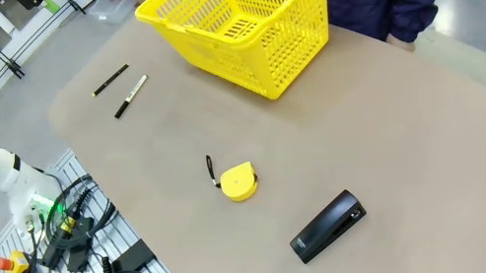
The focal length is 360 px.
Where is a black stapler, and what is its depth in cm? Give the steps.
Pixel: (345, 209)
Edges: (296, 252), (357, 199)
Span in the image = sqrt((357 - 296)^2 + (252 - 199)^2) = 81 px
Physical span ≈ 11.2 cm
Distance from the camera = focal length * physical span / span in the image = 360 * 11.2 / 81 = 49.8 cm
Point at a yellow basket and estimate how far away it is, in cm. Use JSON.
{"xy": [242, 12], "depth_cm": 82.5}
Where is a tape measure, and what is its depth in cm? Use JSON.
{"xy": [238, 183], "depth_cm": 59.0}
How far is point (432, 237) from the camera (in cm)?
43.7
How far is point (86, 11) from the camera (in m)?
3.570
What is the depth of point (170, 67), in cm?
87.1
